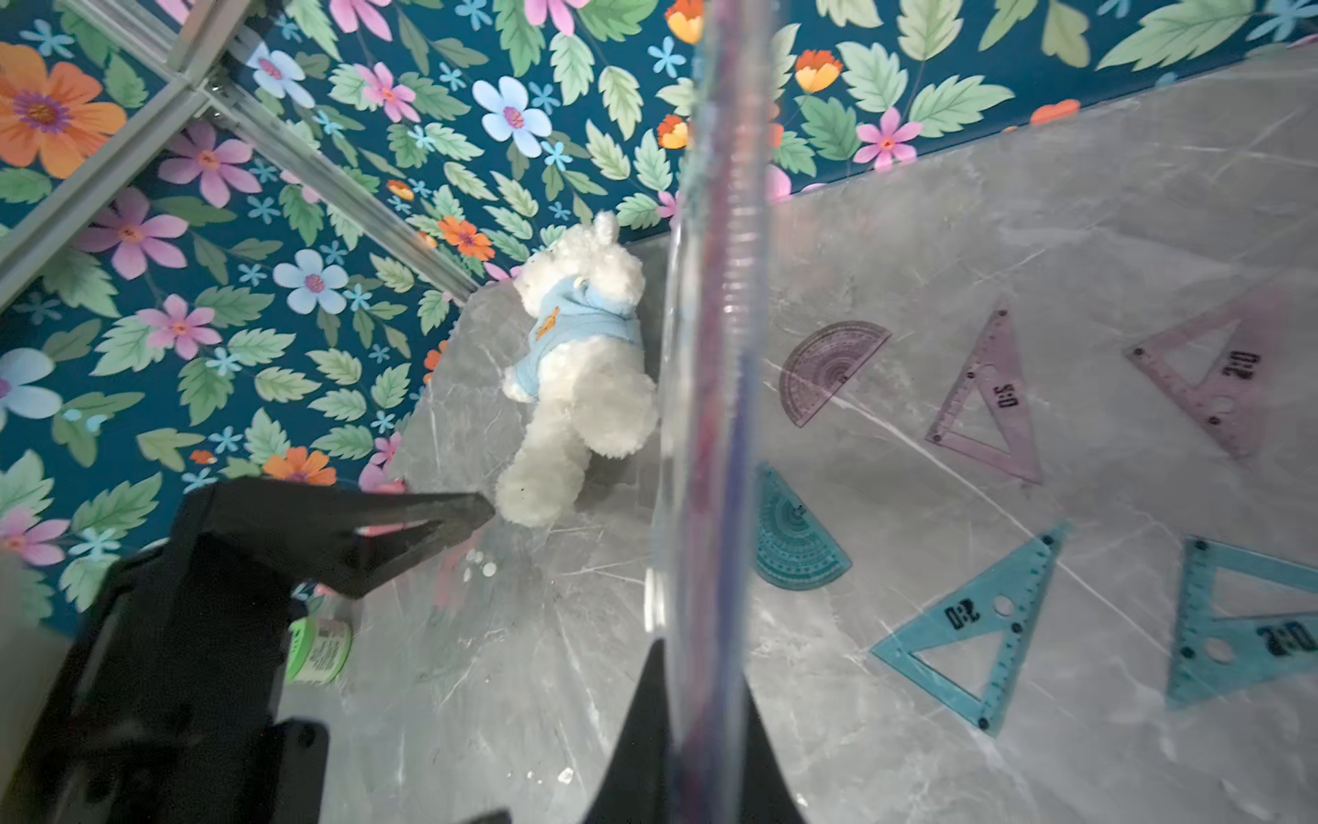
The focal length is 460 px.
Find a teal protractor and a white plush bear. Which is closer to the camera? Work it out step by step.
Teal protractor: pixel (803, 559), depth: about 32.2 cm
White plush bear: pixel (570, 281), depth: about 45.7 cm
Depths: 32.2 < 45.7
Closer: teal protractor
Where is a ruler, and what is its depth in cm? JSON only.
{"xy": [990, 373], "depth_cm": 31.3}
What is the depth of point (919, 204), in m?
0.405
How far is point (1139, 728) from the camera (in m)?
0.211
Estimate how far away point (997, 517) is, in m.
0.275
